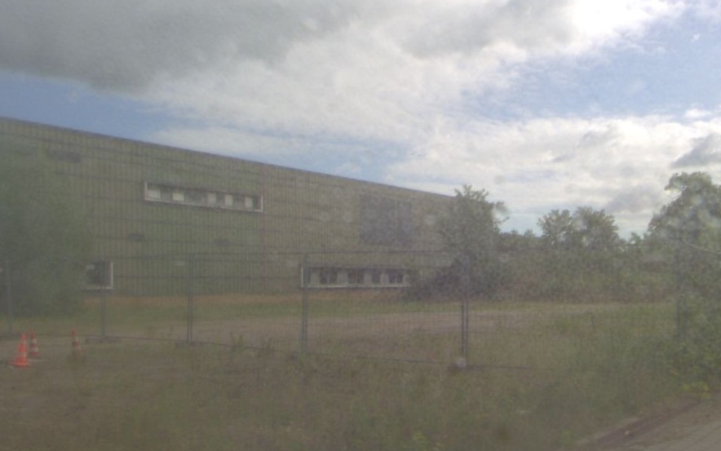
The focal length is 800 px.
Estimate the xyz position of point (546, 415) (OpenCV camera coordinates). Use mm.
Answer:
(1897, 1863, 7943)

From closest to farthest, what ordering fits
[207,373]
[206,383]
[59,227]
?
[206,383] < [207,373] < [59,227]

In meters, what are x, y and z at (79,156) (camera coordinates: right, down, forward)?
(-16.84, -3.93, 50.66)

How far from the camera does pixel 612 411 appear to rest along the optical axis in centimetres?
840

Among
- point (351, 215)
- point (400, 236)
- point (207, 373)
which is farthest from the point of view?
point (400, 236)

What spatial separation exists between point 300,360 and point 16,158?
2377cm

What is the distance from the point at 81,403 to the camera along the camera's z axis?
9.91 meters

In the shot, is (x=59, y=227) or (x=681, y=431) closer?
(x=681, y=431)

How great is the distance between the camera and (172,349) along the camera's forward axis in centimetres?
1555

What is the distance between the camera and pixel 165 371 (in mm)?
13318

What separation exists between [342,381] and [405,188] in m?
68.2

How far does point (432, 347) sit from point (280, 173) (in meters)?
48.1

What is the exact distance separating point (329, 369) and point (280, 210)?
172 feet

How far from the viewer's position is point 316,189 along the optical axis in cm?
6792

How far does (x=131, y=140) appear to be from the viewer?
53631 mm

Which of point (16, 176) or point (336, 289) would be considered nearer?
point (16, 176)

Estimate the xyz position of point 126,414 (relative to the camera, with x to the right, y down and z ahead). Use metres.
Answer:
(-2.62, 2.05, 9.16)

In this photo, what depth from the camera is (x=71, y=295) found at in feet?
100

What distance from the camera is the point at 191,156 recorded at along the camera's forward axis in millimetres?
57534

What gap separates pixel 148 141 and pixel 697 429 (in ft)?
166

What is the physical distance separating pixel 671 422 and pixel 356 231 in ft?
211

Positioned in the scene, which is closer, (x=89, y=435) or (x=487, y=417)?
(x=487, y=417)

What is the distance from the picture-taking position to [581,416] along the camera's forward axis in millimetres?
7801
